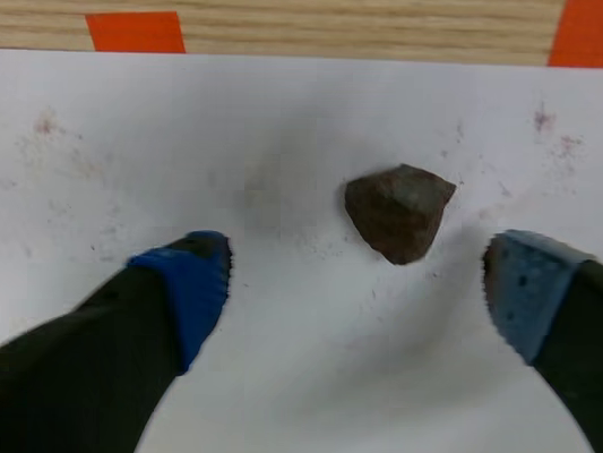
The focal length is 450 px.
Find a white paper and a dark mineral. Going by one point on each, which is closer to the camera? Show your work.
White paper: pixel (295, 427), depth ≈ 16.8 cm
Dark mineral: pixel (398, 213), depth ≈ 10.1 cm
Compare the depths: 10.1 < 16.8
Answer: dark mineral
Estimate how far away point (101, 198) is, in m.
0.12
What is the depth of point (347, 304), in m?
0.14
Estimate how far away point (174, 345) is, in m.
0.10
